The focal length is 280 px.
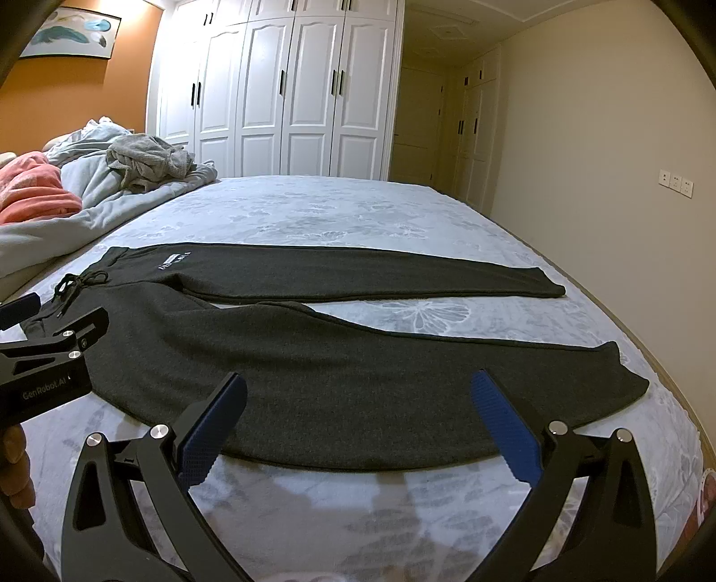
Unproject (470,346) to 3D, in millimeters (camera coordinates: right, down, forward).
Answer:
(123, 58, 274)

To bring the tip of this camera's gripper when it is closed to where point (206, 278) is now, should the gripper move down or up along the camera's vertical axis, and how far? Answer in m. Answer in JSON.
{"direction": "up", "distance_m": 0.057}

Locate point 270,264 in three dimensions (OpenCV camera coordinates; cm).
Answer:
(-13.0, -4.3, 41.1)

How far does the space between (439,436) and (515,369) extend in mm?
127

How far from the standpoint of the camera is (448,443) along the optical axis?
0.564 ft

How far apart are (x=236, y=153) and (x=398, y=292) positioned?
7.241ft

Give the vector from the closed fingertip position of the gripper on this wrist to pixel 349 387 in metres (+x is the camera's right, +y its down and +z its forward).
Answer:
(-0.006, 0.041, 0.087)

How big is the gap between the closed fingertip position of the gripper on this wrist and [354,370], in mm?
109

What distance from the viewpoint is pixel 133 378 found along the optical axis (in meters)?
0.183

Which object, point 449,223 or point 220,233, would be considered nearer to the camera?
point 220,233

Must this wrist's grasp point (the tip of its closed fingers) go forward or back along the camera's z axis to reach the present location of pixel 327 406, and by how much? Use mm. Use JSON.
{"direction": "forward", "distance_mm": 69}

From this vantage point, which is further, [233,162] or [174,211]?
[233,162]

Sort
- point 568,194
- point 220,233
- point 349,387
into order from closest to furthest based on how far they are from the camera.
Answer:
point 349,387
point 220,233
point 568,194

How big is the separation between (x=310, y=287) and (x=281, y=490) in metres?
0.258

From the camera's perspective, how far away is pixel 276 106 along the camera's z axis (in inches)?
69.31

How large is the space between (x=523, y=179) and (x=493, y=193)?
54.7 centimetres

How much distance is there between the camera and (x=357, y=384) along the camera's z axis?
220mm

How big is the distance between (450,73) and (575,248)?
347.0 centimetres

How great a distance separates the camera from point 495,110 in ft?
7.436

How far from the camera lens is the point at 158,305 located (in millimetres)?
267

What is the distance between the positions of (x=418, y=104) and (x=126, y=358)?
14.501 feet

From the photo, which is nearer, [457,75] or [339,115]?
[339,115]

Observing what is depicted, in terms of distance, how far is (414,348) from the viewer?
26.8 cm

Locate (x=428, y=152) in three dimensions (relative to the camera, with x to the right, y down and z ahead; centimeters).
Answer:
(111.1, -212.2, 369.0)

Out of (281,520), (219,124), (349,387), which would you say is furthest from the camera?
(219,124)

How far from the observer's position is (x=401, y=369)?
239 millimetres

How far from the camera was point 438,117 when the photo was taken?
3.435 metres
